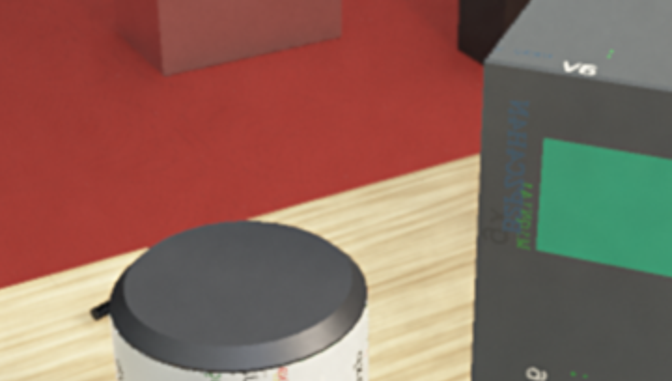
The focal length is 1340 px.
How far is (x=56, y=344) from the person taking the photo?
528 mm

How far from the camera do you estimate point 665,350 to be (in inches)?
12.99

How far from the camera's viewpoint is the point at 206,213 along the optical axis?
2320 millimetres

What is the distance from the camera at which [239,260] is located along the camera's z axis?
35.2 centimetres

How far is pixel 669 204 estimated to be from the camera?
0.31 m

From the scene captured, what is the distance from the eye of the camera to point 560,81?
12.08 inches
